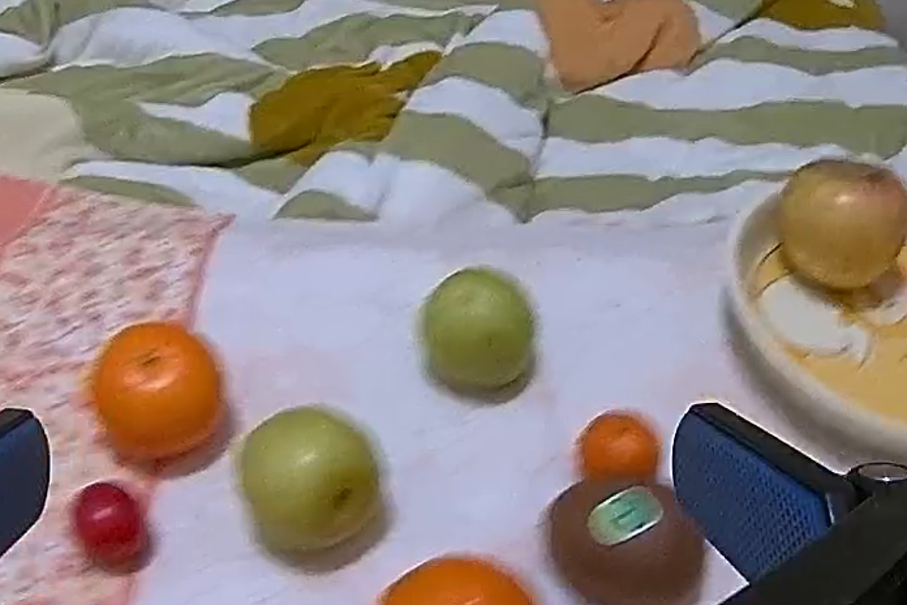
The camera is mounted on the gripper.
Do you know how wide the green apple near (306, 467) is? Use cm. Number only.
5.1
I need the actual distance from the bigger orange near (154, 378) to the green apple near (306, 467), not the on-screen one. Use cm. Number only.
7.7
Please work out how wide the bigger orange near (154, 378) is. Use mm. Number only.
53
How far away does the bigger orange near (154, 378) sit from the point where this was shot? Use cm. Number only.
38.0
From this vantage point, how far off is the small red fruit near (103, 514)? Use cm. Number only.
34.6
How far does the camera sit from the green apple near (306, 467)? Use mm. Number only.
343
